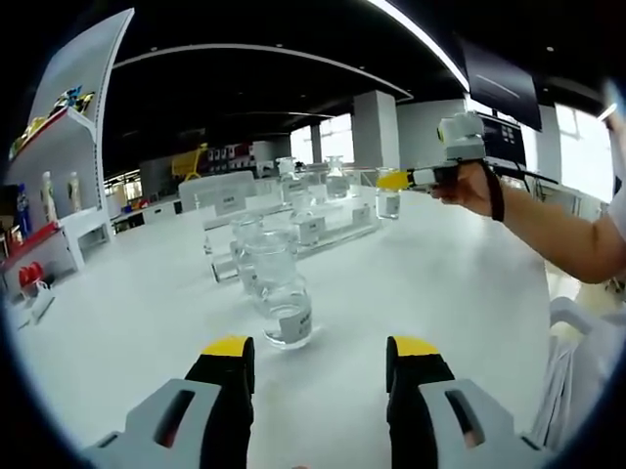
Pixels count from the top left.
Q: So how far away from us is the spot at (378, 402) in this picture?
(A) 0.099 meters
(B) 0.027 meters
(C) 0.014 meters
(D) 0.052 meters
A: A
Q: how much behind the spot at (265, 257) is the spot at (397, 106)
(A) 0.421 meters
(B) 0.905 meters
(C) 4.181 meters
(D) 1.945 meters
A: C
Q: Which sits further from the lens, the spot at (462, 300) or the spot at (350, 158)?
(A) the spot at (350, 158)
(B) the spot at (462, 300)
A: A
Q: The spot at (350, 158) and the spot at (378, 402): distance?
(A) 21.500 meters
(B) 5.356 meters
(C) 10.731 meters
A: B
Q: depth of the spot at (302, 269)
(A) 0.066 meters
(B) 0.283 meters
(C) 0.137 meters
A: B
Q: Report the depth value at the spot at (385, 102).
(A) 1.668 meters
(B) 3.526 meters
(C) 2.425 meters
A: B
